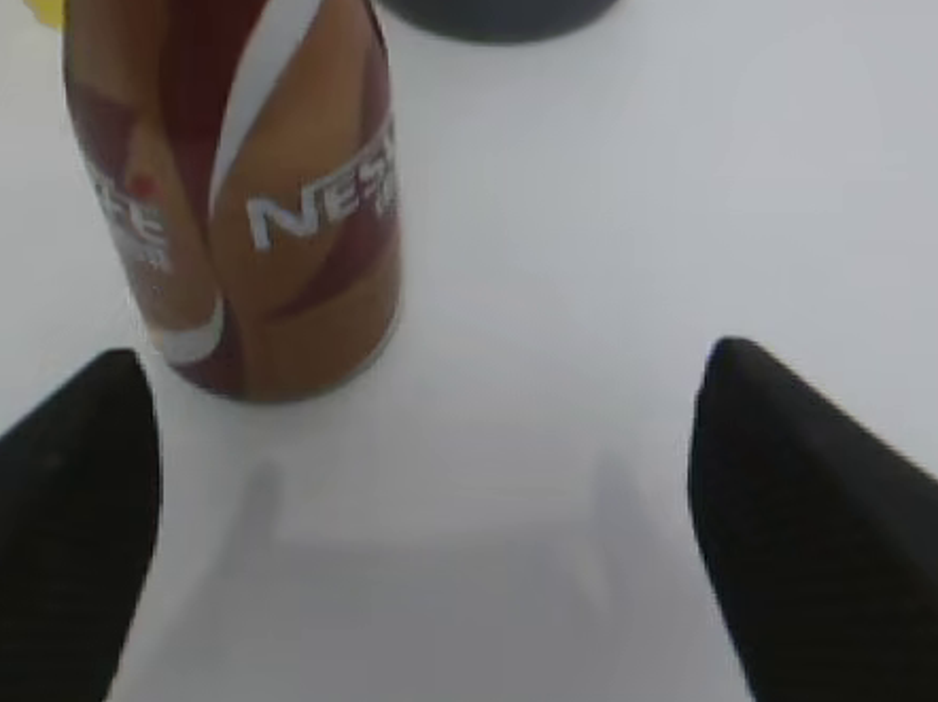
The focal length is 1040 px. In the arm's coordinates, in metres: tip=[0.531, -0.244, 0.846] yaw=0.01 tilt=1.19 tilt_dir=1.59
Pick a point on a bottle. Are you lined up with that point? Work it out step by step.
Bottle: pixel (226, 60)
Where the gripper would land if lowered vertically: (435, 675)
Error right in the picture ≈ -0.028 m
Error up in the picture ≈ 0.055 m
Picture right, in the arm's axes = (cos(yaw), sin(yaw)) = (cos(0.01), sin(0.01)) = (1.000, 0.010)
Picture up, in the arm's axes = (-sin(yaw), cos(yaw)) = (-0.010, 1.000)
Move = error right × picture right + error up × picture up = -0.028 × (1.000, 0.010) + 0.055 × (-0.010, 1.000) = (-0.029, 0.055) m
New position = tip + move = (0.531, -0.244) + (-0.029, 0.055) = (0.502, -0.189) m
Length of the move = √((-0.029)² + 0.055²) = 0.062 m
Lined up (within 0.02 m)? 0.062 ≥ 0.02, so no
